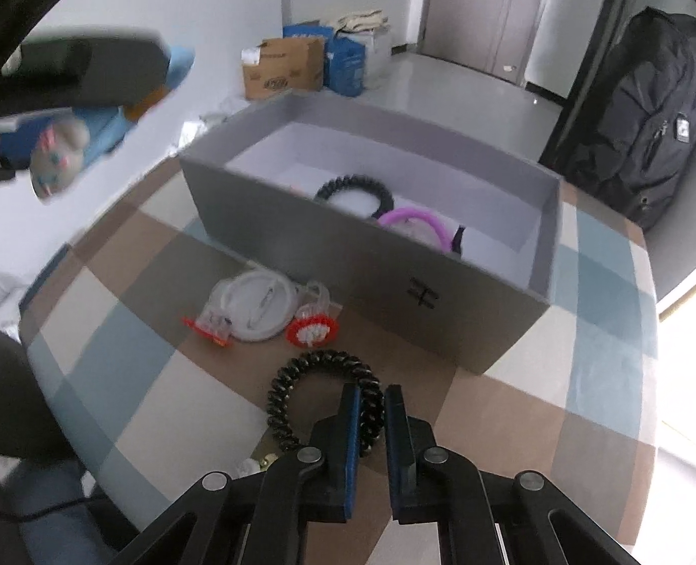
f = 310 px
Q: distance between the surface at (460,111) and the surface at (113,286)? Give it in m. Leave out the unit. -> 1.537
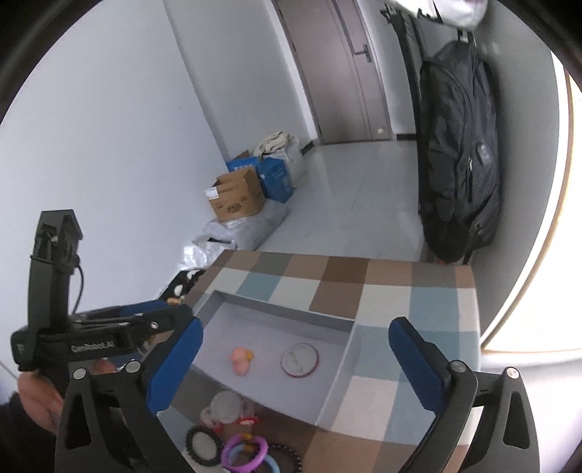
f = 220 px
Q: distance between the surface at (246,167) and the surface at (470,231)? Give it in m. Leave out the unit. -> 1.145
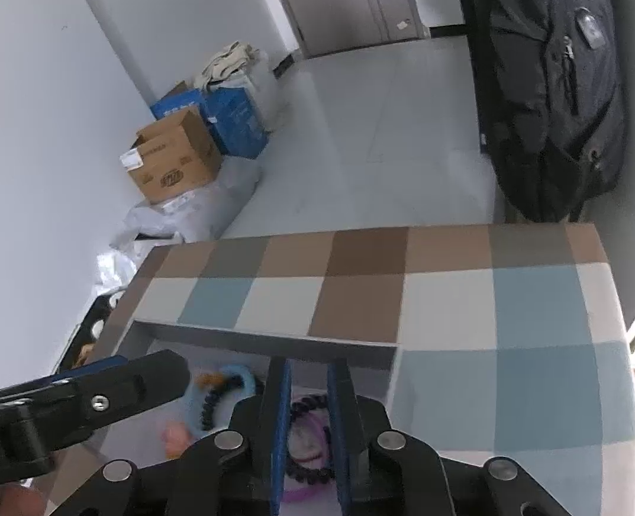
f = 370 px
Q: distance between the surface at (244,168) and the surface at (272,394)? Give it in m. Leave out the unit. -> 1.186
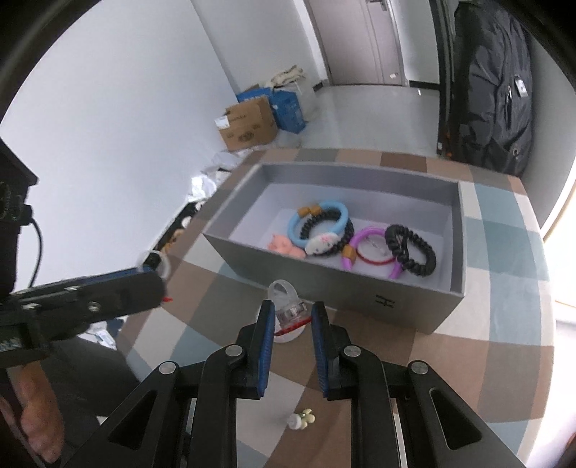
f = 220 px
Q: distance between the surface at (270,323) and the surface at (443,296)? Give it in m. Leave out the unit. -> 0.086
